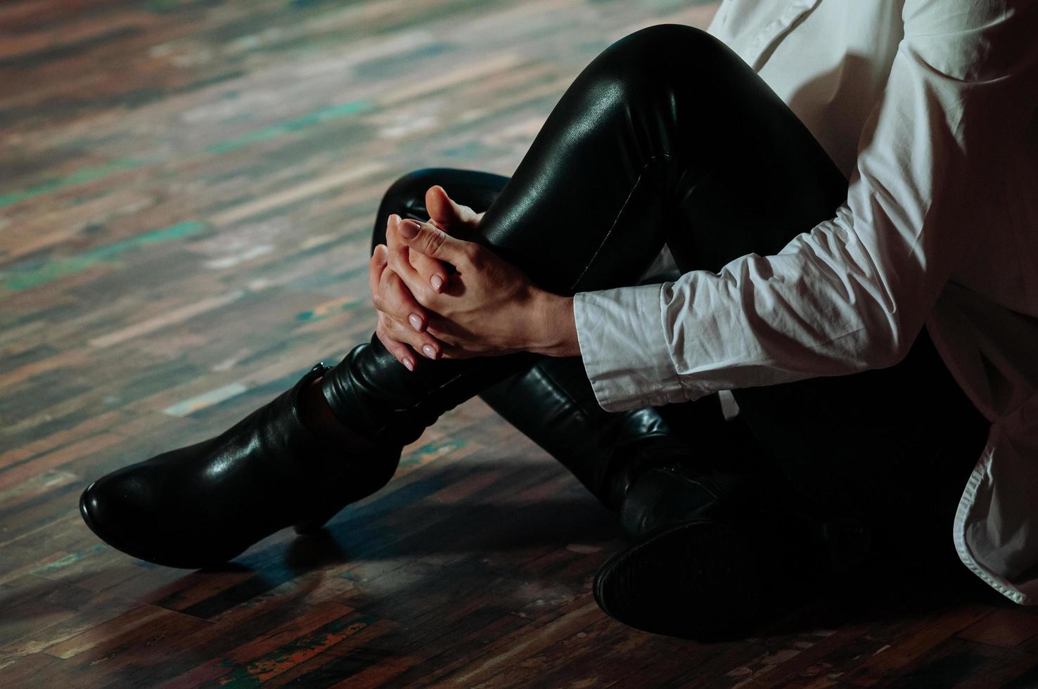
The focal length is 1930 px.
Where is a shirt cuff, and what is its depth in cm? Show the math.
Location: (626, 346)
Edge pixels: (605, 290), (647, 406)
Apparent size = sqrt((647 - 605)**2 + (406 - 290)**2) = 123 px
True size ~ 9.5 cm
Depth = focal length * true size / apparent size = 1930 * 9.5 / 123 = 149.1 cm
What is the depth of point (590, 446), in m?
1.799
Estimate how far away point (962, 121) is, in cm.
141.2
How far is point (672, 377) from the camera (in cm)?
147.8
